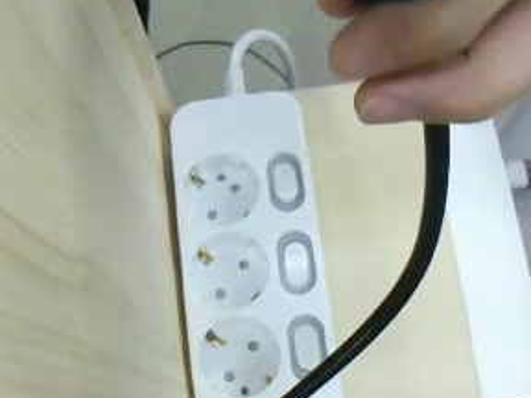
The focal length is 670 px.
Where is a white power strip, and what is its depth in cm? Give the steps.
Position in the image: (247, 222)
Endpoints: (183, 274), (321, 258)
Size in pixels = sqrt((321 - 183)^2 + (274 - 258)^2) = 139 px
Physical size ≈ 6.7 cm
Depth = focal length * physical size / size in pixels = 670 * 6.7 / 139 = 32.3 cm
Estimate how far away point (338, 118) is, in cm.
37.2
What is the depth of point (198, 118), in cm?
33.3
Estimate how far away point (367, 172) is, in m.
0.36
